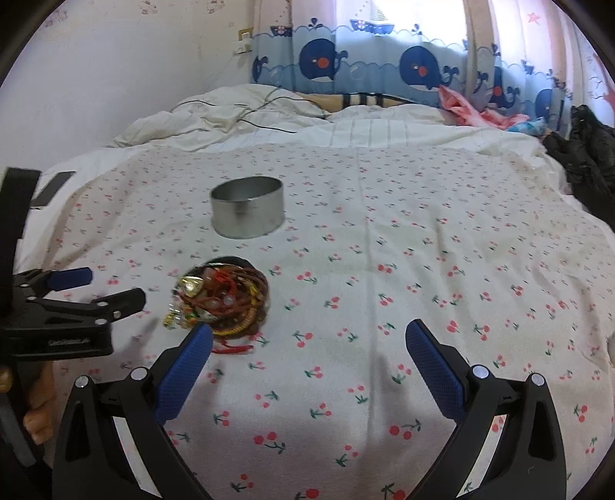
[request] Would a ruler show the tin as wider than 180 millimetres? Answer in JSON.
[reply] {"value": false}
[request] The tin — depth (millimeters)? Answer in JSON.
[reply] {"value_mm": 259}
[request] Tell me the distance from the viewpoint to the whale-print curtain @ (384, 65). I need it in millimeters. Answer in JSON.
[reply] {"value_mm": 767}
